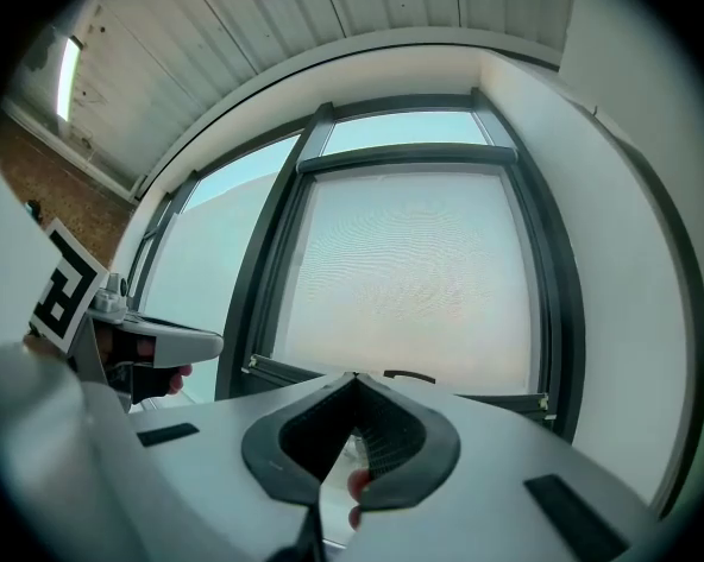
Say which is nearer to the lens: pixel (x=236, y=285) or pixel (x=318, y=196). Pixel (x=236, y=285) is nearer.
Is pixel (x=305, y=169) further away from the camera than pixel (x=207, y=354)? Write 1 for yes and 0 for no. 1
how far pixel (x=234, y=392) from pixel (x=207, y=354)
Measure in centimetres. It's about 46.6 centimetres.
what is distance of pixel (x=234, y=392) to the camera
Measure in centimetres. I'd estimate 43.4 centimetres.
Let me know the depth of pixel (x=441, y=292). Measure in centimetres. Maybe 45.3 centimetres.
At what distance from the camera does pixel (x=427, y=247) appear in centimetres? That's 50.6 centimetres.
